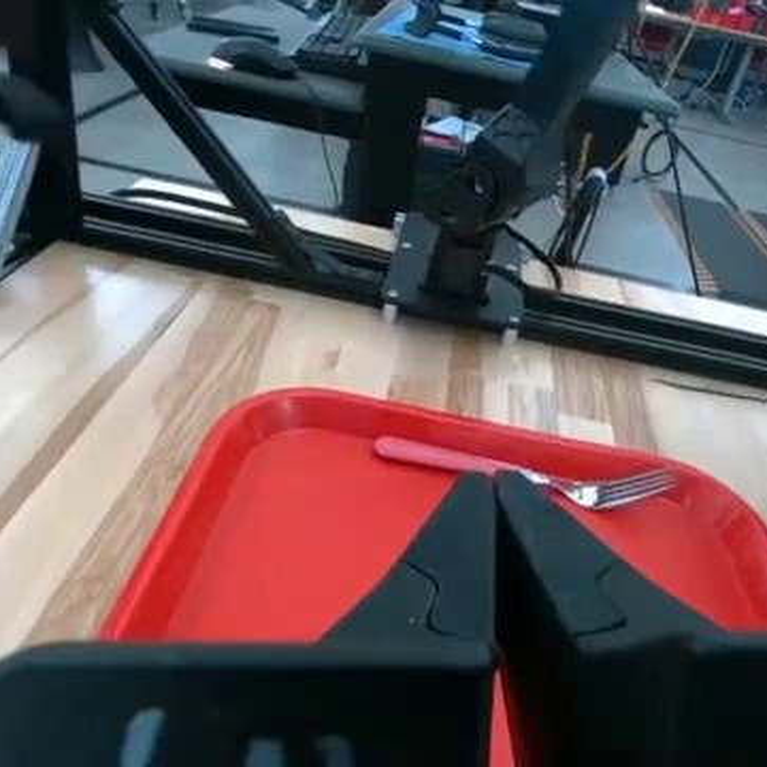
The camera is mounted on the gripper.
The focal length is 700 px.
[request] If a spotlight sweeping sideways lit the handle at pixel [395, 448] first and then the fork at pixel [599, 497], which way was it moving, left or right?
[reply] right
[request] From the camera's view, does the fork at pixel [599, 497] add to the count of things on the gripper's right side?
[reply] yes
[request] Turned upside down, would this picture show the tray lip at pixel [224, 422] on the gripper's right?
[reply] yes
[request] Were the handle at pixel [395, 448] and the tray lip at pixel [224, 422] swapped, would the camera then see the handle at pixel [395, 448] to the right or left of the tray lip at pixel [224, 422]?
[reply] left
